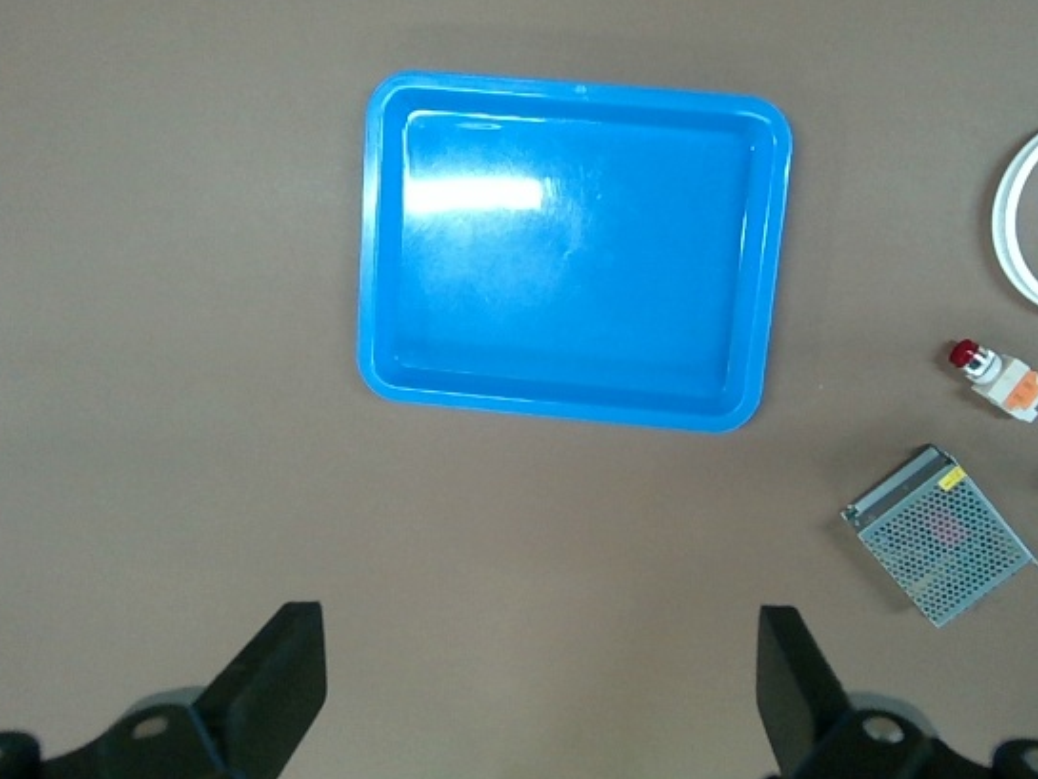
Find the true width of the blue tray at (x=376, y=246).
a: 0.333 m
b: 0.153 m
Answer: a
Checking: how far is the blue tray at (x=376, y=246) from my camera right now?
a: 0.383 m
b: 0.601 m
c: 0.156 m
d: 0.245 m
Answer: b
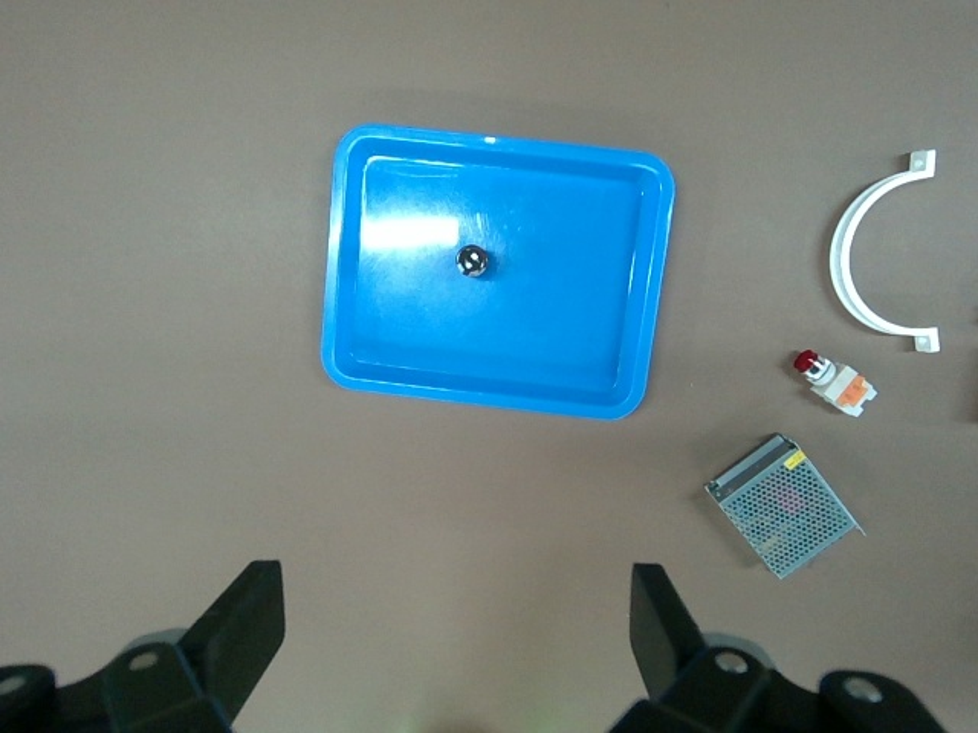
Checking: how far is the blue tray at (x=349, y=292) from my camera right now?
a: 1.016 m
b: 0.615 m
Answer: b
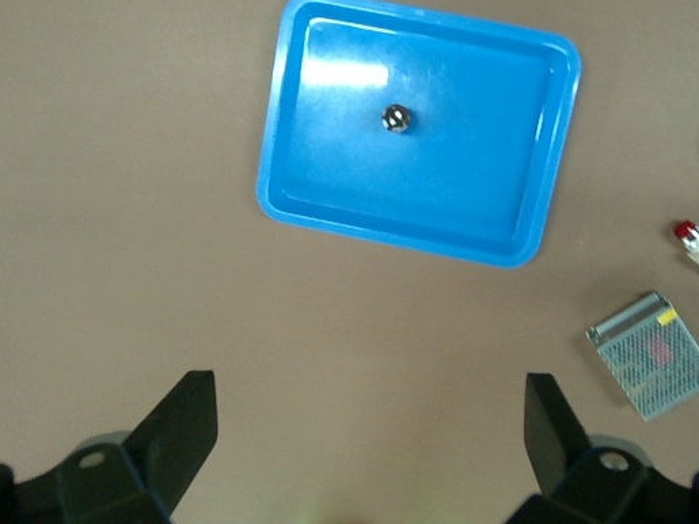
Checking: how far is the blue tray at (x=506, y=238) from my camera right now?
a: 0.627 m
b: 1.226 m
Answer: a
